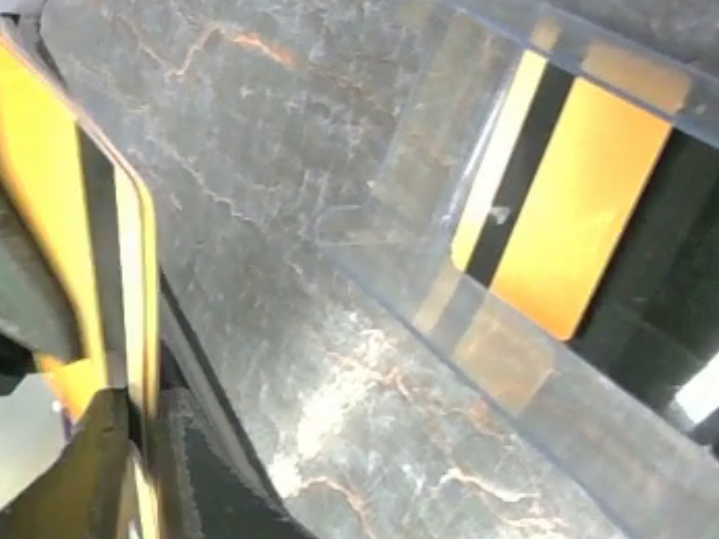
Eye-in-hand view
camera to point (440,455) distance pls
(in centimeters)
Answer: Depth: 37.0 cm.
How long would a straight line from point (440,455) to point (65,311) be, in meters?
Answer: roughly 0.242 m
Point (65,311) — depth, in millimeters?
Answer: It's roughly 153 mm from the lens.
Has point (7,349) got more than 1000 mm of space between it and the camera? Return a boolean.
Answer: false
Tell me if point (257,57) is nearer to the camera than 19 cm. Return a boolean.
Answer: false
